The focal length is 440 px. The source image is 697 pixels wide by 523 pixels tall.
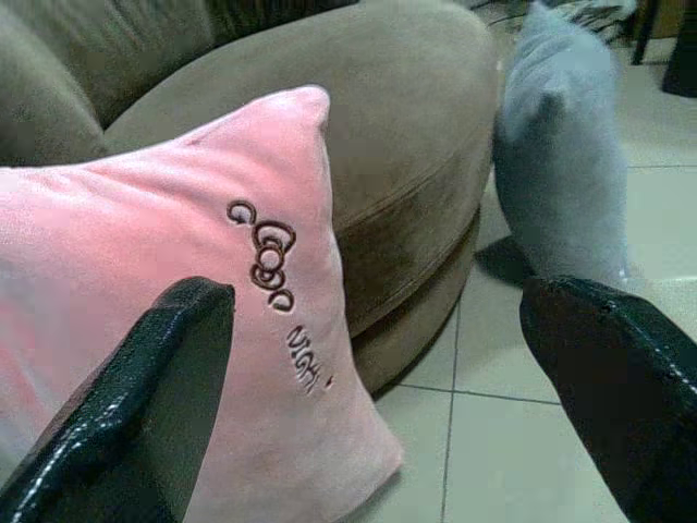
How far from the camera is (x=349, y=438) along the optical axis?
1.191 ft

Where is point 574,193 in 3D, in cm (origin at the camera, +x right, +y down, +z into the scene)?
(26.6, -7.6, 51.4)

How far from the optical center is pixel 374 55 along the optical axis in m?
0.489

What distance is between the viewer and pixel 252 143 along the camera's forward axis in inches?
8.96

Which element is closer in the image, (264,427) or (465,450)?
(264,427)

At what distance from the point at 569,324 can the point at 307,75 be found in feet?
1.479

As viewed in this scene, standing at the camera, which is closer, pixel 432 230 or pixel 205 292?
pixel 205 292

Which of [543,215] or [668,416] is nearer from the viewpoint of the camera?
[668,416]

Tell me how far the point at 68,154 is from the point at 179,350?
1.177ft

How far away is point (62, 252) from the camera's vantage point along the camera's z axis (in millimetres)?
199

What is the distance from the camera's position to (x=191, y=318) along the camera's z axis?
7.7 cm

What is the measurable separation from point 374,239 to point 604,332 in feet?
1.055

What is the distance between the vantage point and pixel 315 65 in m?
0.490

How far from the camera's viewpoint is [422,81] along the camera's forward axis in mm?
457

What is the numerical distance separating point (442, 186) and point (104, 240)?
0.317 m

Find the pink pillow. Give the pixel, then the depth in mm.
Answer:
(164, 272), 215 mm

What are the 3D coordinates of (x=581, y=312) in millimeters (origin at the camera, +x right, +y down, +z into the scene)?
(44, 10, 83)

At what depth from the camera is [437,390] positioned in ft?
2.025
